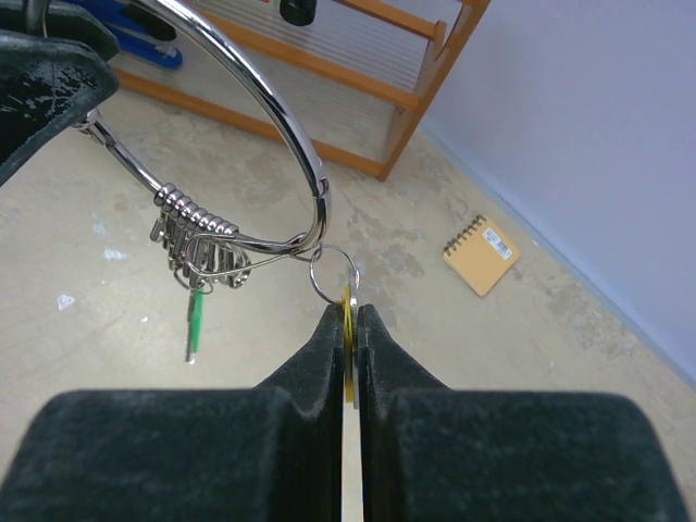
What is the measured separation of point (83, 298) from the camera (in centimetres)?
46.6

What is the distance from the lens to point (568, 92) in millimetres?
525

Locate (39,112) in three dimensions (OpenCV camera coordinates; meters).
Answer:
(-0.080, -0.039, 0.107)

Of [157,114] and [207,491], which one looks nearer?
[207,491]

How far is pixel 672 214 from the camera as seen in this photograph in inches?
20.90

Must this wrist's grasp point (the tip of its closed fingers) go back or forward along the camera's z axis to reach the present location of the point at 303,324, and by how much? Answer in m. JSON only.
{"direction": "forward", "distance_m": 0.370}

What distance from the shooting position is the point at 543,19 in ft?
1.610

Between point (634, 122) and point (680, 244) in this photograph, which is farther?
point (680, 244)

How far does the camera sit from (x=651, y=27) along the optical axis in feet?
1.410

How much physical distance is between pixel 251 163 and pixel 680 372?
27.75 inches

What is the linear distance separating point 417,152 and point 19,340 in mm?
557

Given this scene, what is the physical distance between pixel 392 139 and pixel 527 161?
0.670 feet

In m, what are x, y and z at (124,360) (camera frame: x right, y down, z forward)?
(-0.248, 0.101, 0.454)

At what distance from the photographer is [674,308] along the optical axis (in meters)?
0.609

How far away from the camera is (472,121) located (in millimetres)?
645

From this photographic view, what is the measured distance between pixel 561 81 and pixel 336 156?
0.981 feet

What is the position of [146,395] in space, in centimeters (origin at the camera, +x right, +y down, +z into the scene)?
(-1.7, 1.0, 3.4)

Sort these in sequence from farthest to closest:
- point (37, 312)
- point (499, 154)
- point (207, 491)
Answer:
point (499, 154) → point (37, 312) → point (207, 491)

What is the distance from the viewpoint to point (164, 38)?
0.556 meters

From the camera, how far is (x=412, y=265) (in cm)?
58.6

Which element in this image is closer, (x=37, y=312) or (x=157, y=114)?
(x=37, y=312)

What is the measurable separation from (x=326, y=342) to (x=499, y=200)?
627 mm

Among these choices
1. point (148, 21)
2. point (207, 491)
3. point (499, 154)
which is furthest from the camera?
point (499, 154)

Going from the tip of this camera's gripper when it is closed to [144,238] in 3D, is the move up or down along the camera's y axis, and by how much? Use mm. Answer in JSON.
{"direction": "up", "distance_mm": 49}

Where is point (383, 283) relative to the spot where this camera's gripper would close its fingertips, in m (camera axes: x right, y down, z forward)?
(0.038, 0.006, 0.416)

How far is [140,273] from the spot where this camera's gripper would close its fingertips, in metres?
0.422

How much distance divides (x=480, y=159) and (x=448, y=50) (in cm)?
29.4
